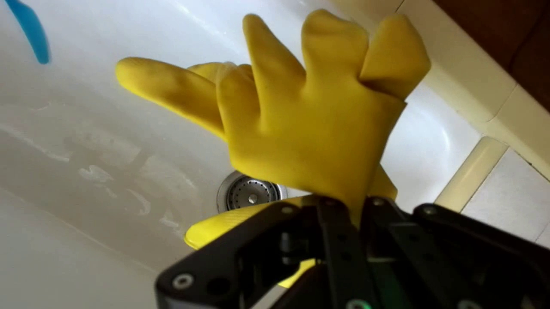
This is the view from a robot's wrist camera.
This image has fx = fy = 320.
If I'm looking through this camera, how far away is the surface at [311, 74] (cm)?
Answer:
roughly 14.7 centimeters
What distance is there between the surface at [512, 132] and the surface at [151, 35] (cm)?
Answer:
roughly 45.9 centimeters
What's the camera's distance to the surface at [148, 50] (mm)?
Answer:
roughly 438 millimeters
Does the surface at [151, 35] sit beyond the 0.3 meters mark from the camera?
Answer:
yes
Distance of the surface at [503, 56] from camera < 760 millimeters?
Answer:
no
